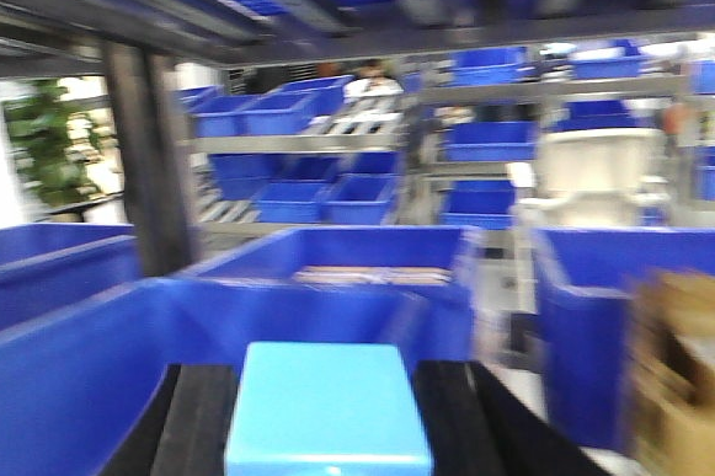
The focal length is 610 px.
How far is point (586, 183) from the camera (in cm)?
229.0
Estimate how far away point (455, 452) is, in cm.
9.1
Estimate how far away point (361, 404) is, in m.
0.099
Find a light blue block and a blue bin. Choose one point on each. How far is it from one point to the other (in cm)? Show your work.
Light blue block: at (327, 422), depth ~ 9.3 cm
Blue bin: at (51, 385), depth ~ 53.6 cm
Gap across the image ~ 25.4 cm
Depth gap = 53.6 - 9.3 = 44.3 cm
Total distance = sqrt(gap across the image**2 + depth gap**2) = sqrt(25.4**2 + 44.3**2) = 51.1 cm
